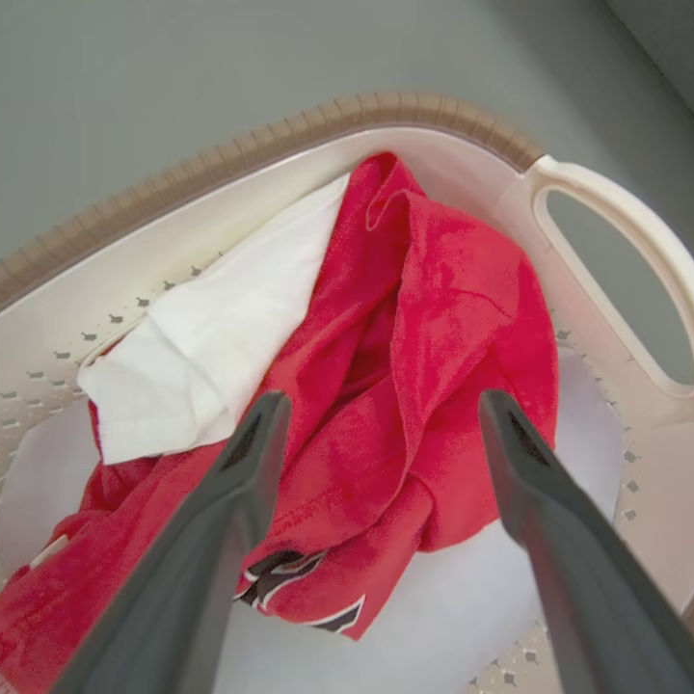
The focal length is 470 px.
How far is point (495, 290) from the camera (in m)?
0.174
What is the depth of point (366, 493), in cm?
17.6
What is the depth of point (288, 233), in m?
0.188
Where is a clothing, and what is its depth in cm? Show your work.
Position in the image: (169, 384)
Opposite edges: (102, 449), (328, 244)
Apparent size = sqrt((328 - 102)^2 + (449 - 244)^2) = 305 px
Physical size ≈ 13.1 cm
Distance = focal length * physical size / apparent size = 470 * 13.1 / 305 = 20.2 cm
